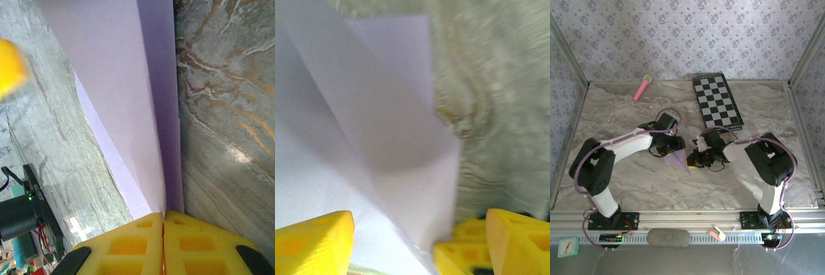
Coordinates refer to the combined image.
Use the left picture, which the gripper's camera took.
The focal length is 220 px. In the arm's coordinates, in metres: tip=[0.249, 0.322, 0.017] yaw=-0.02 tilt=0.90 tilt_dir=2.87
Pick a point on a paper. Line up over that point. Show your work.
Paper: at (122, 97)
Spot straight below the gripper: (172, 218)
Gap right in the image ≈ -0.028 m
Gap up in the image ≈ 0.050 m
Image right, in the arm's axes = (cos(yaw), sin(yaw)) = (cos(-0.02), sin(-0.02)) = (1.000, -0.020)
Image up, in the arm's axes = (-sin(yaw), cos(yaw)) = (0.020, 1.000)
Move = gap right × image right + gap up × image up = -0.028 × (1.000, -0.020) + 0.050 × (0.020, 1.000) = (-0.027, 0.051) m
New position = tip + move = (0.249, 0.322) + (-0.027, 0.051) = (0.222, 0.373) m
Distance to move = √((-0.027)² + 0.051²) = 0.058 m
Already lined up (within 0.02 m)? 0.058 ≥ 0.02, so no
